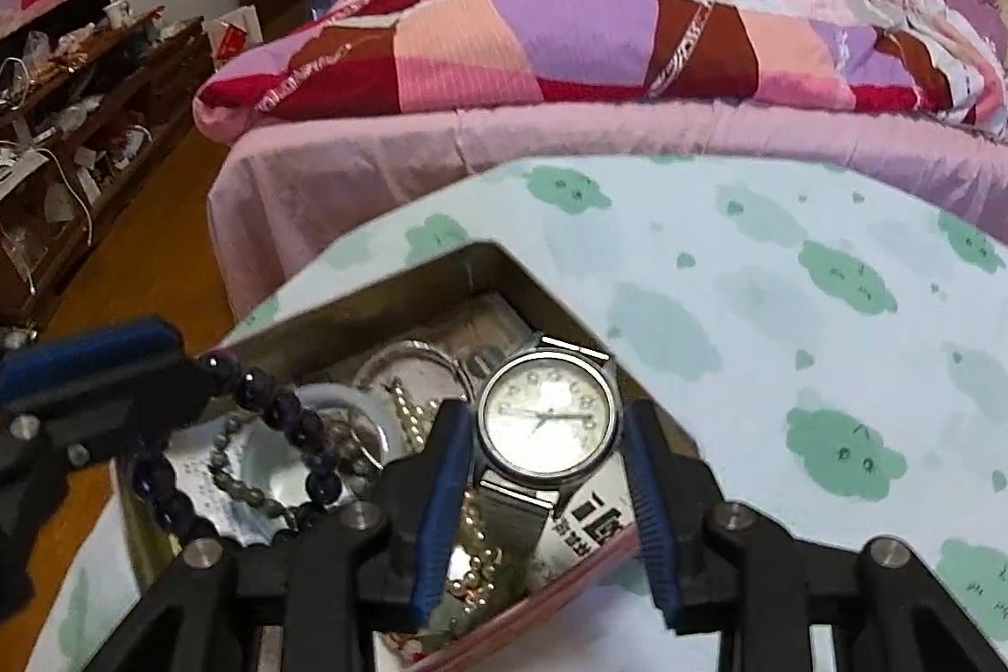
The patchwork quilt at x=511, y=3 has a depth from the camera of 30in.
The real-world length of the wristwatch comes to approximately 2in.
